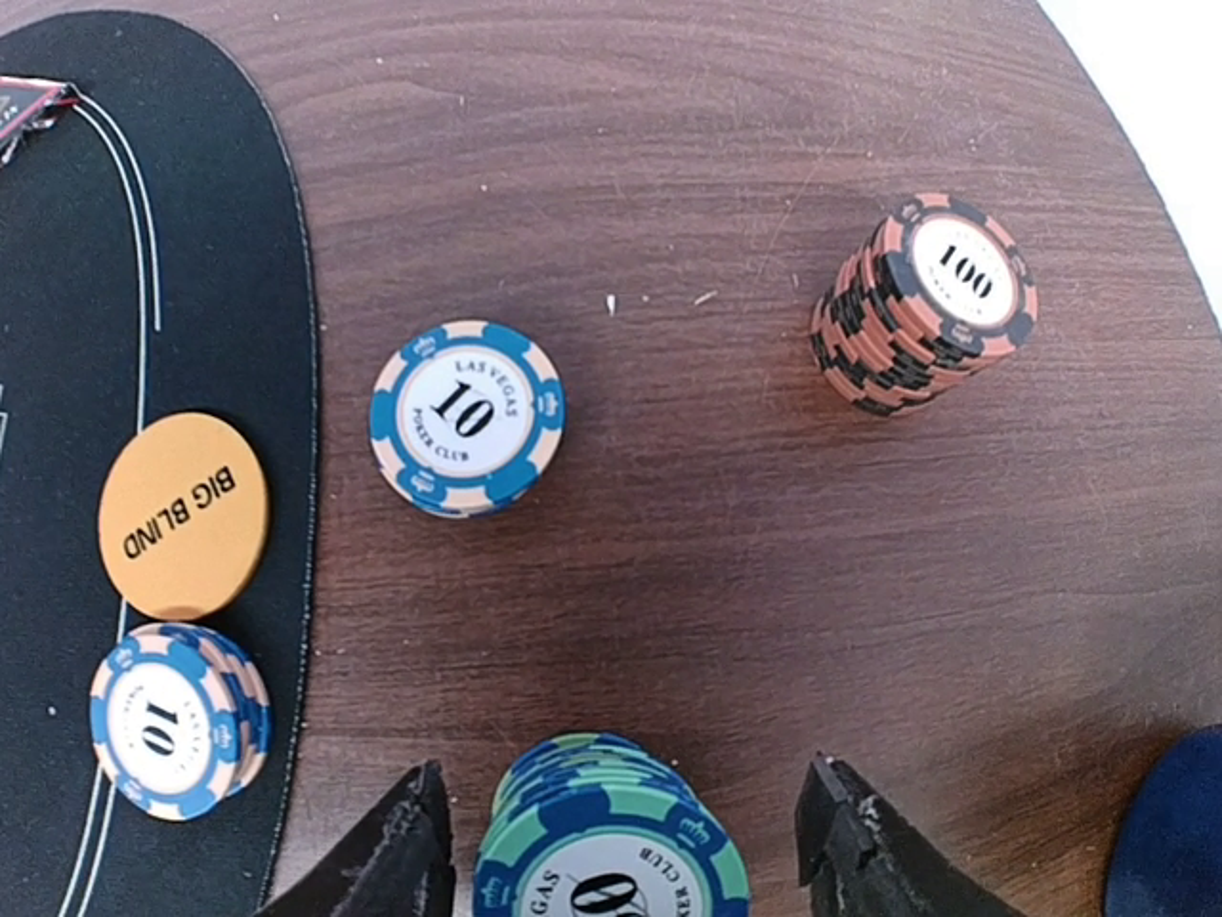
<question>The blue chip seen at (468, 402) width? I need it in cm.</question>
<answer>3.9 centimeters.</answer>
<question>What depth does the camera see the blue chip seen at (468, 402) at? I need it in cm.</question>
<answer>12.7 centimeters.</answer>
